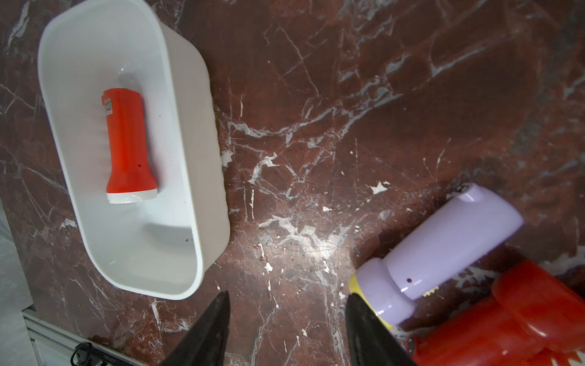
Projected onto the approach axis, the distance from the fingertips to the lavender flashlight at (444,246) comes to 5.0 centimeters.
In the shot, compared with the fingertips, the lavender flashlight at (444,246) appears higher.
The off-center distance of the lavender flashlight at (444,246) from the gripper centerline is 11.1 centimeters to the right.
